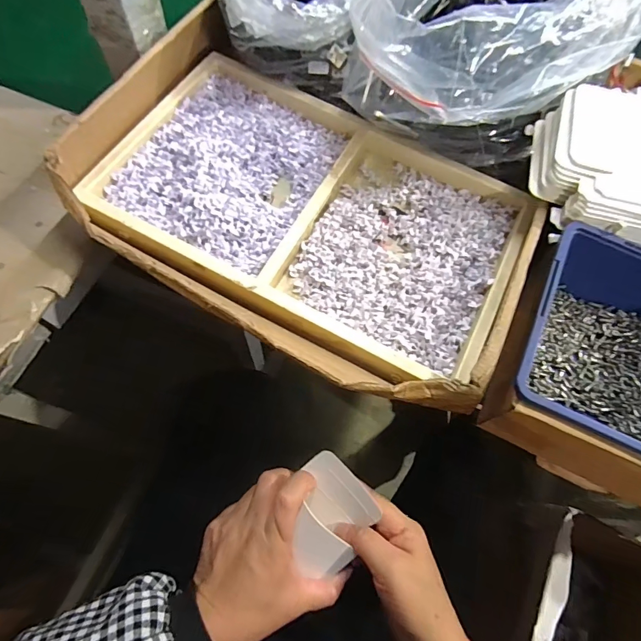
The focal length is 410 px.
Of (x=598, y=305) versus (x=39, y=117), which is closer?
(x=598, y=305)

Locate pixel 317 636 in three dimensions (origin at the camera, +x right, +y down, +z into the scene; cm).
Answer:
(-0.3, 29.6, 37.2)

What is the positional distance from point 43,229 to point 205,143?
0.152 metres

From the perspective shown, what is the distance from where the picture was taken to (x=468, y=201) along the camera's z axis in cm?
35.8

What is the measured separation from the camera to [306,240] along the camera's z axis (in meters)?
0.329

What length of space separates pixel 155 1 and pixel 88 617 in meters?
0.453

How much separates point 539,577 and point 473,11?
0.713 meters

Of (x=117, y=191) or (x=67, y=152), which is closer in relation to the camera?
(x=67, y=152)

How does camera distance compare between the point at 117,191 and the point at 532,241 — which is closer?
the point at 532,241

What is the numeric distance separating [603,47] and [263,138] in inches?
9.83

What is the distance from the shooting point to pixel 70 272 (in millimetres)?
321

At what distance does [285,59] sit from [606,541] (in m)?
1.017

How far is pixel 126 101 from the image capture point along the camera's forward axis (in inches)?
13.01

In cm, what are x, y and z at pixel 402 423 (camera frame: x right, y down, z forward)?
(21.0, 26.3, 102.8)

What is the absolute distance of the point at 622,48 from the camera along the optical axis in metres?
0.273

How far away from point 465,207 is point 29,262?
0.355 meters

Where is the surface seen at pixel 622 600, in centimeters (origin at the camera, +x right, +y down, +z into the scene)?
(56.5, 52.3, 73.9)

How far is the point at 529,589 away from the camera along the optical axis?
60.9cm

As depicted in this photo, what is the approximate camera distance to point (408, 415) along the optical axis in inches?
40.47

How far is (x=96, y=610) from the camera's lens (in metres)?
0.279

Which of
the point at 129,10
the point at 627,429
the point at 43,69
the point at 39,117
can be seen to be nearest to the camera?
the point at 627,429

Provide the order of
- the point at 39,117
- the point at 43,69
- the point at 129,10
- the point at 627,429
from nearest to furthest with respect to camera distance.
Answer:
the point at 627,429
the point at 129,10
the point at 39,117
the point at 43,69

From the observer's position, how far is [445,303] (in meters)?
0.311
